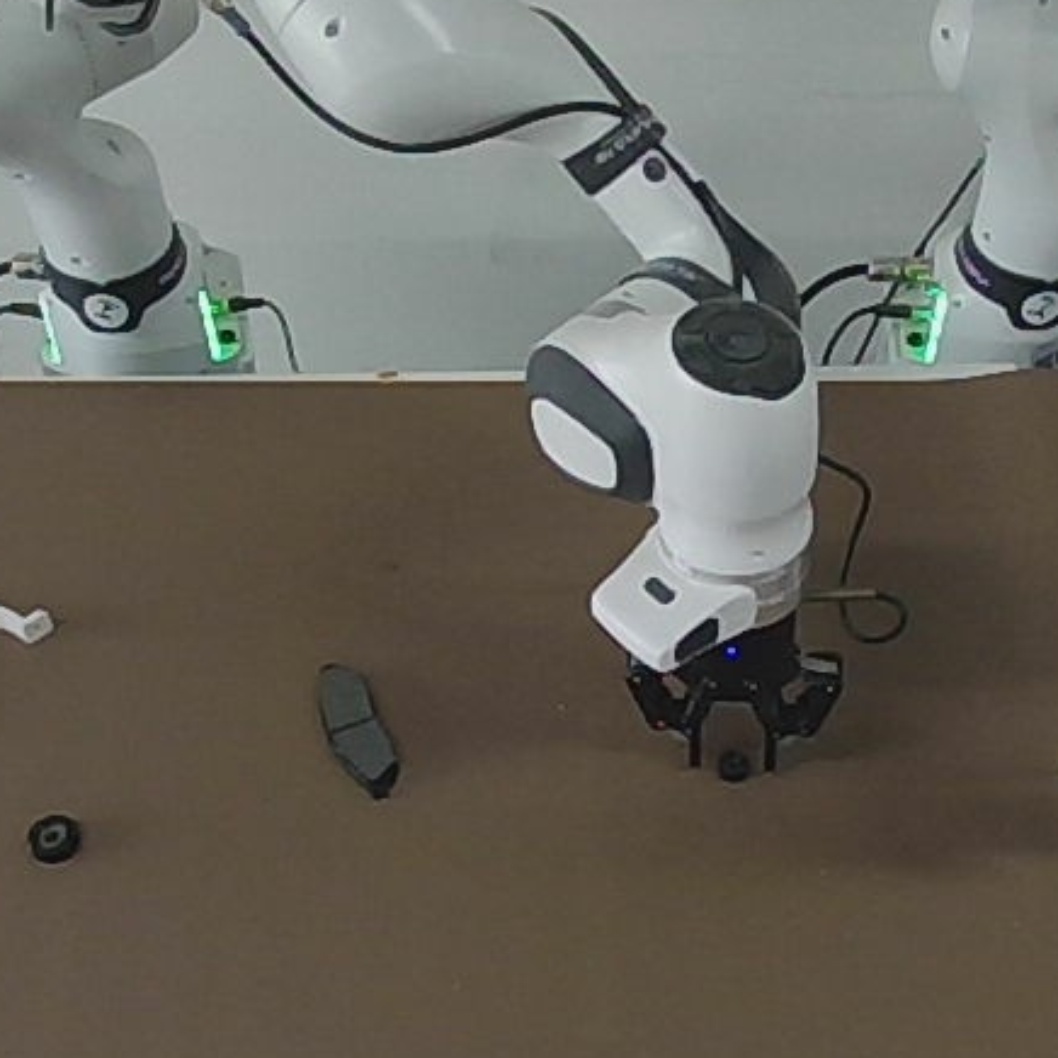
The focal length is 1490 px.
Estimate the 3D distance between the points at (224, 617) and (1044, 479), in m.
0.642
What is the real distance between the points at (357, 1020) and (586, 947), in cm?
14.8
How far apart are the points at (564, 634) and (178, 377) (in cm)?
51.4
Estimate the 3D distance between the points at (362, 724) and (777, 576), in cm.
33.5
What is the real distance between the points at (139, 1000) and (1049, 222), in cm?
94.2
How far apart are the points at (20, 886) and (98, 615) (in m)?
0.221
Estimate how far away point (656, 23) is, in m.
1.682
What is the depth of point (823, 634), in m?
1.096
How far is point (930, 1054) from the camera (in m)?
0.903
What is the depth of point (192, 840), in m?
0.984
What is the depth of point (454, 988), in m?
0.923
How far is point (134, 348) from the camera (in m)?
1.327
